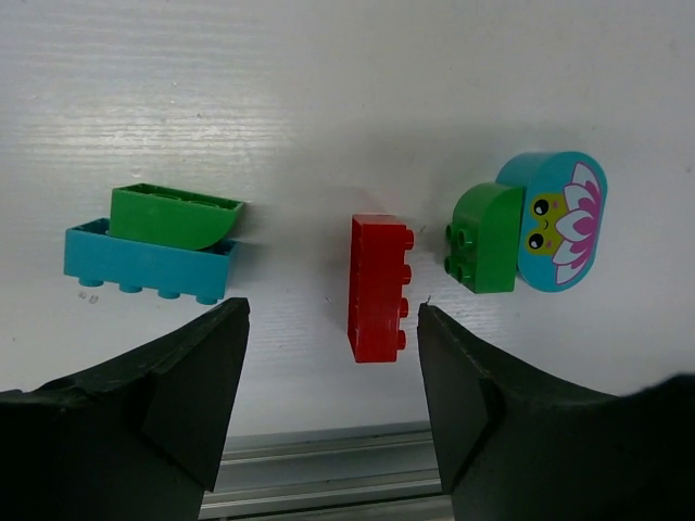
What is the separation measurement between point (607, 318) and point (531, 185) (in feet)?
0.358

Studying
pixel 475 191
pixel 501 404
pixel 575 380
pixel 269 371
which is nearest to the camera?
pixel 501 404

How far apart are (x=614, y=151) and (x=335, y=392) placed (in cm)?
19.1

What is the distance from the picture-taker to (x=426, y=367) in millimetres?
132

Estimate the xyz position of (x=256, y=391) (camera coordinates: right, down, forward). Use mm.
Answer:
(-48, 67, 225)

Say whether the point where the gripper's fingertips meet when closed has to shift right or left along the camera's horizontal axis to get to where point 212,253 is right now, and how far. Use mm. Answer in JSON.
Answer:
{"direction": "left", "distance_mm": 49}

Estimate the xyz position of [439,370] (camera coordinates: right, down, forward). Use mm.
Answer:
(24, 28, 112)

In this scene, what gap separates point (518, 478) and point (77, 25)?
0.729 feet

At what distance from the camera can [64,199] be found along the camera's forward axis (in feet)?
0.629

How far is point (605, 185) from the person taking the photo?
0.608ft

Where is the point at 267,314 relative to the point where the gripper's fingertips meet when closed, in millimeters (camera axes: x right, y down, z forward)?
(-34, 8, 66)

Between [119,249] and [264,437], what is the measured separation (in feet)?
0.423

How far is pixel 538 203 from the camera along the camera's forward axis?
0.603ft

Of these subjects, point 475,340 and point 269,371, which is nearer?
point 475,340

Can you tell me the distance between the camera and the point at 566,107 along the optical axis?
0.207 m

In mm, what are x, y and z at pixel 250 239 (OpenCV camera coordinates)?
(-47, -12, 205)

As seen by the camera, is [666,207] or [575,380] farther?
[575,380]

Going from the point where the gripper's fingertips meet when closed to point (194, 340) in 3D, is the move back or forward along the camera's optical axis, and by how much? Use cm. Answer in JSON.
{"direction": "back", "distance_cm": 4.5}

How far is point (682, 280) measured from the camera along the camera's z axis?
23.8cm

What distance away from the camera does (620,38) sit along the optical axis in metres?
0.202

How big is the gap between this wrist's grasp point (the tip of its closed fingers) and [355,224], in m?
0.057

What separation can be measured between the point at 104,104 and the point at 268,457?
198 mm

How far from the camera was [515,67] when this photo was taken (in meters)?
0.200

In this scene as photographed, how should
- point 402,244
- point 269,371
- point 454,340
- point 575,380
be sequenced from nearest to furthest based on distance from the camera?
point 454,340 < point 402,244 < point 269,371 < point 575,380

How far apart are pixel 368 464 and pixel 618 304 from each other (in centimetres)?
17.0

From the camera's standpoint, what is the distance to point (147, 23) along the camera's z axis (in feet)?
0.587
